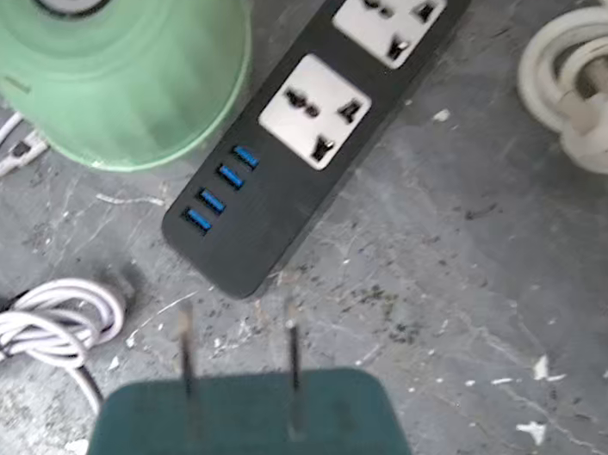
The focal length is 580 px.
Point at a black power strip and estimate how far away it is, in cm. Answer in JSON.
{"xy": [257, 193], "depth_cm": 23.7}
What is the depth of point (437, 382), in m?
0.25
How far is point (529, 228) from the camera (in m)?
0.25
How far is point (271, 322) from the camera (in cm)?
25.9
